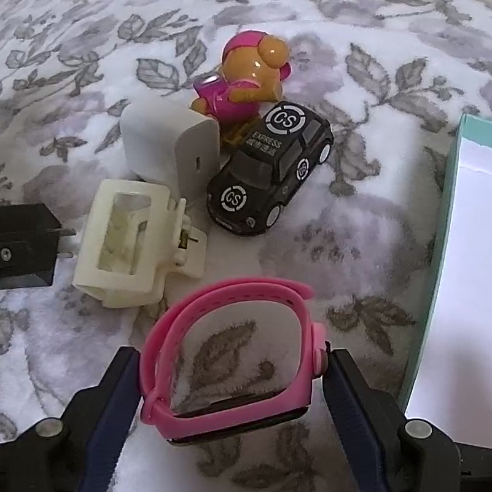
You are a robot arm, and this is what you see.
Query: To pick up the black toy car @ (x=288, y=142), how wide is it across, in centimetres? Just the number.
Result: 3.3
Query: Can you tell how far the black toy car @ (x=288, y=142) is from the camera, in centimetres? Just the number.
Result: 15.5
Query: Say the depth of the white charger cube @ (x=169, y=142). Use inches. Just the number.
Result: 5.9
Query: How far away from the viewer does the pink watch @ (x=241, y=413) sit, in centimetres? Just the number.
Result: 10.4
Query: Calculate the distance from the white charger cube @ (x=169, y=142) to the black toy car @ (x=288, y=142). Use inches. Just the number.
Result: 2.0
